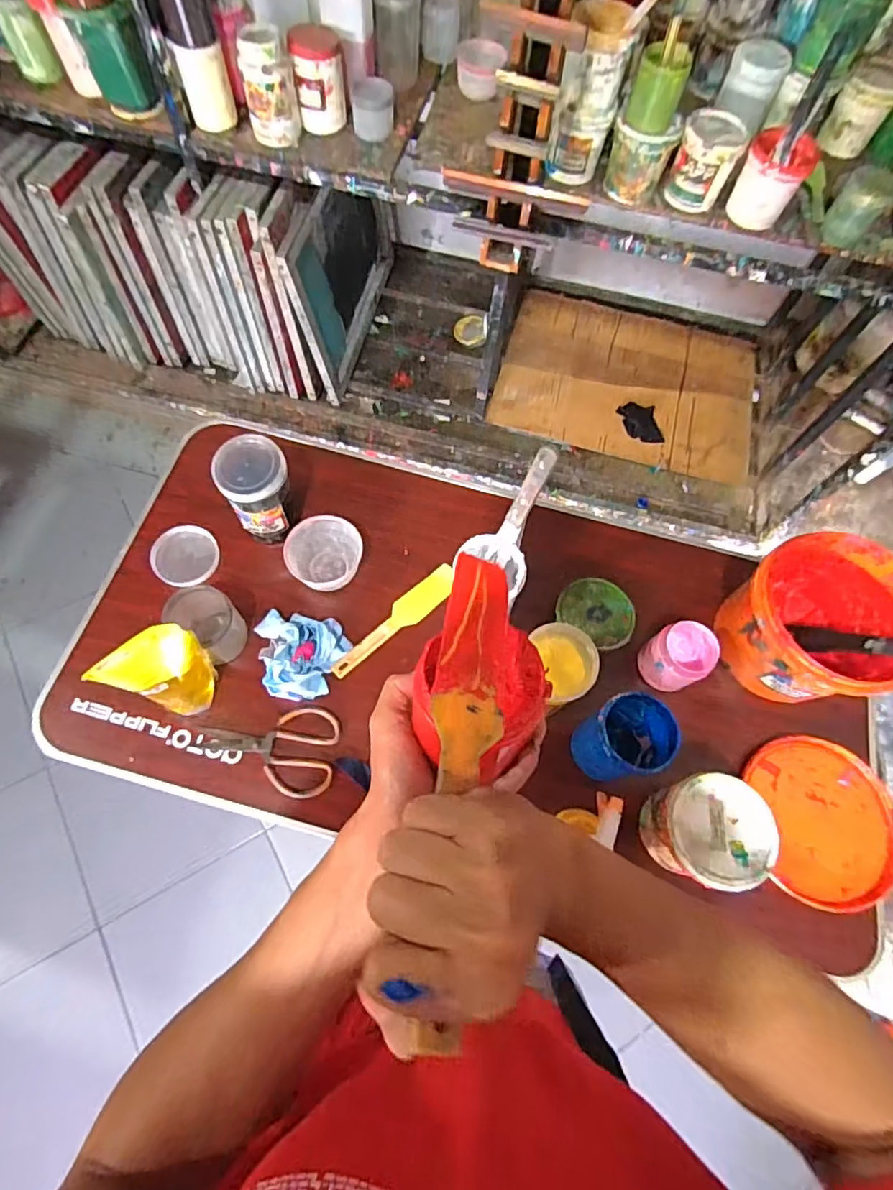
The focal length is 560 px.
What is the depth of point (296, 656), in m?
0.79
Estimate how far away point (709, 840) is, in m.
0.66
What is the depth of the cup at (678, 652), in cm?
83.8
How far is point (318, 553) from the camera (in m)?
0.85
